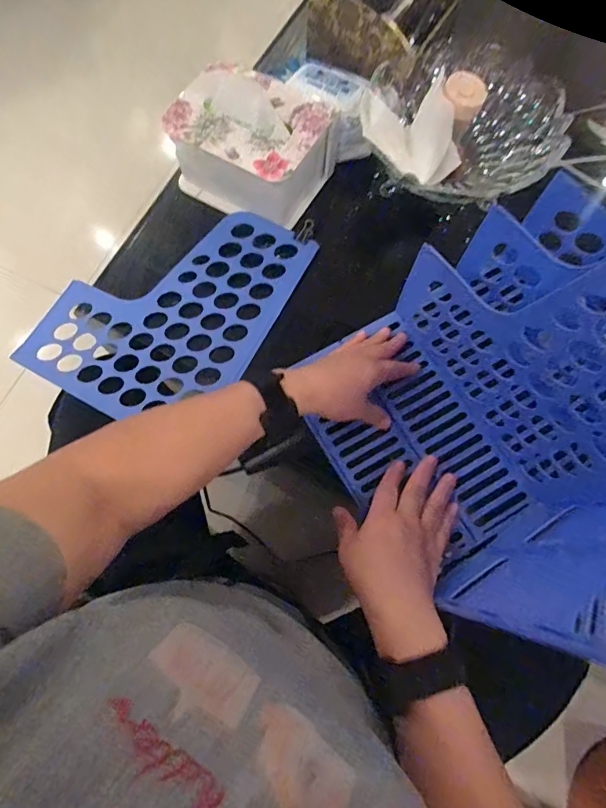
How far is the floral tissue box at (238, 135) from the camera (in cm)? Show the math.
Edges: (163, 114), (333, 168)
Actual size ~ 21.4 cm
Size in the image = sqrt((333 - 163)**2 + (168 - 114)**2) = 178 px
Focal length ~ 440 px
Distance from the camera = focal length * actual size / size in the image = 440 * 21.4 / 178 = 52.9 cm
